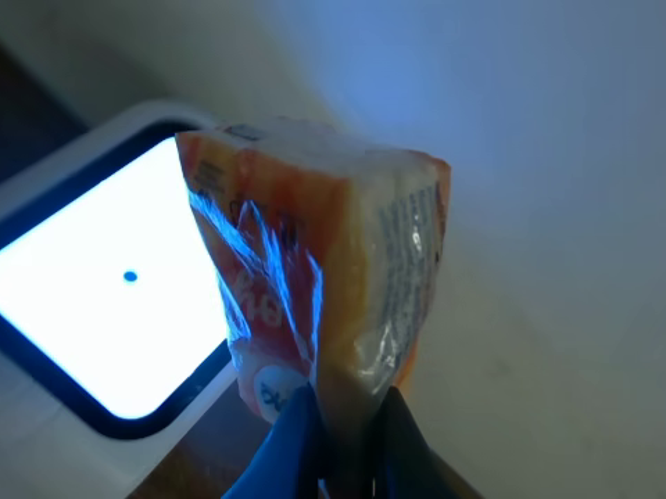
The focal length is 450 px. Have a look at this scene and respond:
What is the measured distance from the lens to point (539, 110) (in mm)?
150

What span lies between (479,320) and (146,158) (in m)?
0.176

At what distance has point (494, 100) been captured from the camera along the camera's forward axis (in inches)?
6.02

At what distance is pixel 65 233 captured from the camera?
0.132m

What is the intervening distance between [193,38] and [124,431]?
0.140m

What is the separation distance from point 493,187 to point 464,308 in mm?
77

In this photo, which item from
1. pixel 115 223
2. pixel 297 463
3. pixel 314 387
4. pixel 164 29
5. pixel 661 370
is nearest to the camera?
pixel 297 463

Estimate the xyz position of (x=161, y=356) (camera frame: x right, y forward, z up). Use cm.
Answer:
(-5.4, 14.4, -3.4)

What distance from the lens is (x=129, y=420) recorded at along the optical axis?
0.443ft

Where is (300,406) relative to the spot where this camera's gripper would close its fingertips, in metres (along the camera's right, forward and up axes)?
(-0.007, -0.013, 0.006)

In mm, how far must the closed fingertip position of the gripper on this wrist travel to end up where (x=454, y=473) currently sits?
334

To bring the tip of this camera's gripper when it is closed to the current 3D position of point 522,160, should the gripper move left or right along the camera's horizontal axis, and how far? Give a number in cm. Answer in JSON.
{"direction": "right", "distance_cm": 6.9}

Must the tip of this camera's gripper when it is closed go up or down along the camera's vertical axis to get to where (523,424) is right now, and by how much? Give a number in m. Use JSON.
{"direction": "down", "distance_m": 0.081}

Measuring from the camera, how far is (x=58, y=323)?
0.128 meters

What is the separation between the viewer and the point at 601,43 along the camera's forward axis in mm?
131

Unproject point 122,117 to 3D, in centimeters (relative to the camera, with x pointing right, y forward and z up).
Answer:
(-6.8, 14.5, 4.3)

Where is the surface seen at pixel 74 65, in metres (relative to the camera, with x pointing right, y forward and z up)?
(-0.114, 0.198, 0.081)

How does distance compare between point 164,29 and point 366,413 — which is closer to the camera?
point 366,413

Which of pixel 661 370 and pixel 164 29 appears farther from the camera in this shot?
pixel 661 370

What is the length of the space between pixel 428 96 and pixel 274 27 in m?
0.060

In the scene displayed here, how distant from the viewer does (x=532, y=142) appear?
0.158 metres

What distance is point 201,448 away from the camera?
0.218m

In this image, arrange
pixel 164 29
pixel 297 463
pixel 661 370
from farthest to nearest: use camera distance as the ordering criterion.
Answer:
pixel 661 370
pixel 164 29
pixel 297 463

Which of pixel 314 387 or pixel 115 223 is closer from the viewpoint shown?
pixel 314 387

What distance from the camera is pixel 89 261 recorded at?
135 mm

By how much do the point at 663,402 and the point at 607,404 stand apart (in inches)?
1.05
